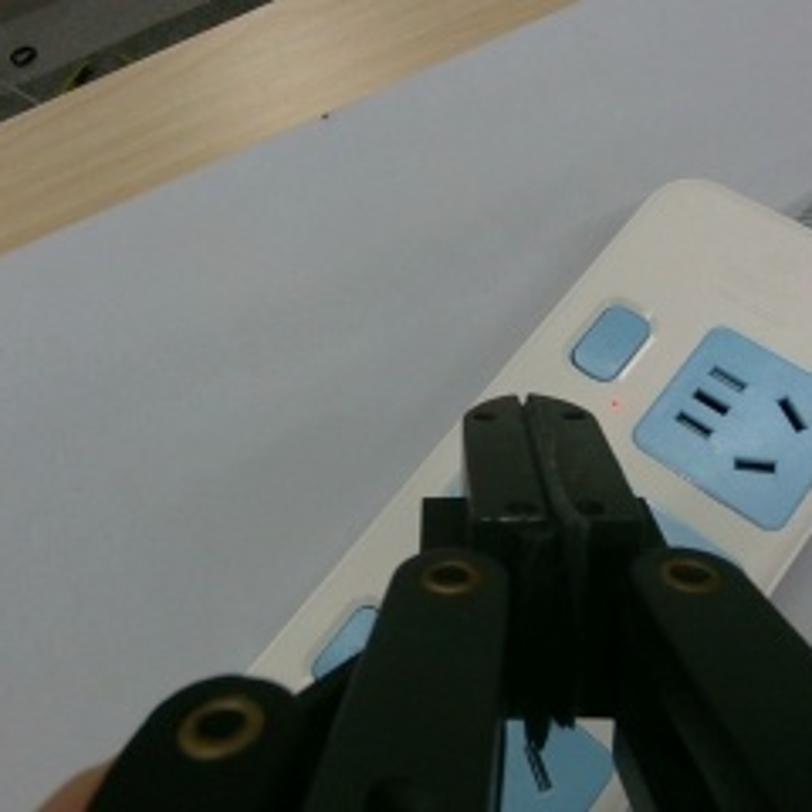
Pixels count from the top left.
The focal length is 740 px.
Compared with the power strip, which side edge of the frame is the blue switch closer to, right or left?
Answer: Left
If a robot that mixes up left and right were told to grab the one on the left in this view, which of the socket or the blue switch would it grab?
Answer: The socket
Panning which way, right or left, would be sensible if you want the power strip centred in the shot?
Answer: Right
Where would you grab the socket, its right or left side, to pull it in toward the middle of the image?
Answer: Left
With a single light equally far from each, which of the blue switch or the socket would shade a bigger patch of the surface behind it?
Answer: The socket
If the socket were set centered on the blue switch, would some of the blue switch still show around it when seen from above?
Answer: No
